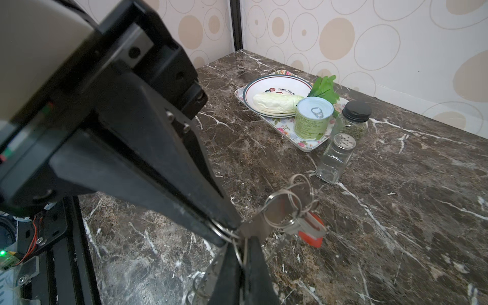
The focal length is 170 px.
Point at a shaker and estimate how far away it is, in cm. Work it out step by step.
Location: (338, 153)
Edge pixels: (323, 180), (348, 134)
Size in the image = √((348 − 323)² + (180 − 134)²) = 52 px
Actual size ≈ 9.1 cm
Distance from the camera = focal length × actual size / size in the image = 170 × 9.1 / 52 = 29.8 cm
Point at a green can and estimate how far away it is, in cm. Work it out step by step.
Location: (314, 108)
Edge pixels: (310, 139), (316, 97)
Size in the image = √((316 − 310)² + (139 − 97)²) = 42 px
Actual size ≈ 9.1 cm
Distance from the camera = focal length × actual size / size in the image = 170 × 9.1 / 42 = 36.8 cm
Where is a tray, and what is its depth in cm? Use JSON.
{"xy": [283, 125], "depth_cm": 43.1}
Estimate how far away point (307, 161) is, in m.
0.362
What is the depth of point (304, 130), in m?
0.377
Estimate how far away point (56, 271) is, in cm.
26.6
